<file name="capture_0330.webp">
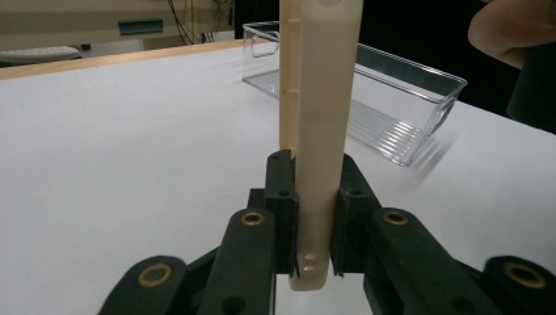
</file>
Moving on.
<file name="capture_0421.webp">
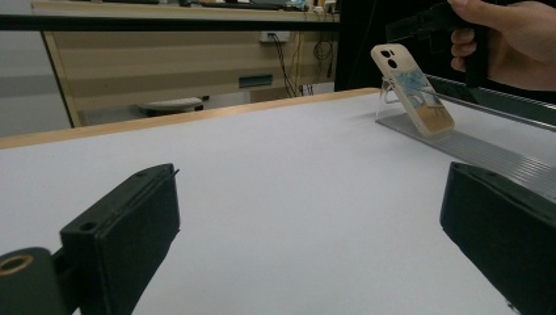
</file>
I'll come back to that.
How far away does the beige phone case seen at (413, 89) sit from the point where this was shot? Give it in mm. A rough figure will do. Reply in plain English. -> 437 millimeters or so.
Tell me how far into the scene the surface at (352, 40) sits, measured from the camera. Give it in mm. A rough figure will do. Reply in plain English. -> Close to 1453 millimeters.
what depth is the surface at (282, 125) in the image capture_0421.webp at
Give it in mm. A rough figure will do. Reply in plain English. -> Estimated at 443 millimeters.
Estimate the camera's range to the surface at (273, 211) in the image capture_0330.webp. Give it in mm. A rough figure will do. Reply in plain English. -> Somewhere near 79 millimeters.
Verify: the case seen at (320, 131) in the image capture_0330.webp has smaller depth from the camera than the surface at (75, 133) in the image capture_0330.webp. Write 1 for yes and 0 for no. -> 1
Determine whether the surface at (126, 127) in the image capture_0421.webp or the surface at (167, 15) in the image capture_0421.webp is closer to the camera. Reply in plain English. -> Pretty sure it's the surface at (126, 127) in the image capture_0421.webp.
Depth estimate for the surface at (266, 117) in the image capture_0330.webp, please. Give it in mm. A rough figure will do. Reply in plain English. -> 329 millimeters from the camera.
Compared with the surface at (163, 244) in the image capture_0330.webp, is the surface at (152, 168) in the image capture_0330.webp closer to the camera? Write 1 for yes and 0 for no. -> 0
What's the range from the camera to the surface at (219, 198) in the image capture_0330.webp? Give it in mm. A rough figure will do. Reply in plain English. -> 215 millimeters or so.
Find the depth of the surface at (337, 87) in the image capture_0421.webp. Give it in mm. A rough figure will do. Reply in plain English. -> About 1610 millimeters.
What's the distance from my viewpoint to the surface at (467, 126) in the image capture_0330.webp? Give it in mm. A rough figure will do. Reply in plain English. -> 383 millimeters or so.
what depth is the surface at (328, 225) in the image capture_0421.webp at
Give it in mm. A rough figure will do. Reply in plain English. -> Around 246 millimeters.
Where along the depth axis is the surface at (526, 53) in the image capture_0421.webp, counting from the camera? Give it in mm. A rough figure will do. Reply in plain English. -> 322 millimeters.
